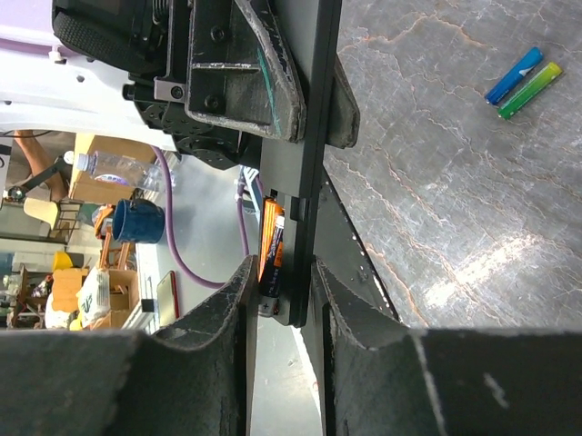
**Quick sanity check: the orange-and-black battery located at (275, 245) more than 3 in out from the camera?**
yes

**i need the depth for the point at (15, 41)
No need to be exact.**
about 27 cm

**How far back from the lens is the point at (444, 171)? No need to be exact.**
about 29 cm

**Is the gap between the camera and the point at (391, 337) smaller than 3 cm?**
no

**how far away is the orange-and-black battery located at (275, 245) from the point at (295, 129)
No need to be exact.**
about 5 cm

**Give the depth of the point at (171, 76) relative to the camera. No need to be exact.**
about 17 cm

